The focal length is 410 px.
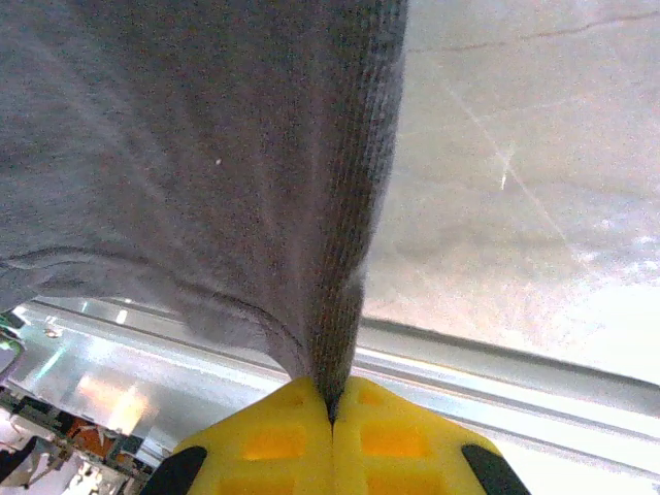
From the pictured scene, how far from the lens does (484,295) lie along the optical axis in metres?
0.102

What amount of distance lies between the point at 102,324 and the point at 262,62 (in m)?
0.222

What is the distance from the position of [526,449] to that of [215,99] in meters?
0.179

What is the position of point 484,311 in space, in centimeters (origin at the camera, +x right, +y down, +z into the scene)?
(4.2, 1.7, 10.8)

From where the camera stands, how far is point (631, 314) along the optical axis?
9.0cm

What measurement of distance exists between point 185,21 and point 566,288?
95 millimetres

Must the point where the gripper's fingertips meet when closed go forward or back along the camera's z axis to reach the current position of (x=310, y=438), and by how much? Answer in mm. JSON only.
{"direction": "back", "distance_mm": 28}

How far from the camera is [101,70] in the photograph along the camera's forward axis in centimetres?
8.6

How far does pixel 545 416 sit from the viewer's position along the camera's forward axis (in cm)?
14.0

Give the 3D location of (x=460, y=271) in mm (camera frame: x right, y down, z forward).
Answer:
(33, 6, 98)

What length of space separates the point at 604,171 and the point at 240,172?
71mm

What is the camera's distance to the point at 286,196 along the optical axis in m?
0.089

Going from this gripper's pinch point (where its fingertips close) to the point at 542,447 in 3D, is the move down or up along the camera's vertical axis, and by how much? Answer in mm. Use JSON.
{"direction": "down", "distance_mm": 44}

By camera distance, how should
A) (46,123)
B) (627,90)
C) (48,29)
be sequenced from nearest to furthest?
(627,90)
(48,29)
(46,123)

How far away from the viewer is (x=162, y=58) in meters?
0.079

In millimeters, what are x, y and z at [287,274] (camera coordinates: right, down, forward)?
(-10, 7, 107)

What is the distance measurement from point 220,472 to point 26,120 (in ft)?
0.338

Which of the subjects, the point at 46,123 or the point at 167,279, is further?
the point at 167,279

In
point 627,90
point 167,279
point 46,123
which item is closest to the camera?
point 627,90

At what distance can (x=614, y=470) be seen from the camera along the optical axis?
0.506 ft

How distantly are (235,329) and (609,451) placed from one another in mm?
141

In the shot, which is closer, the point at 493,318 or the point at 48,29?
the point at 48,29

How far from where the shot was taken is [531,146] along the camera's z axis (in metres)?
0.068

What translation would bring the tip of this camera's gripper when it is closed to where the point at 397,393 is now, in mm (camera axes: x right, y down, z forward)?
(29, 26, 77)

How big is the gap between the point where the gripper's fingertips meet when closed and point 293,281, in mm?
31

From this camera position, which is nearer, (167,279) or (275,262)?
(275,262)

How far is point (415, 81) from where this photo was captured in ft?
0.219
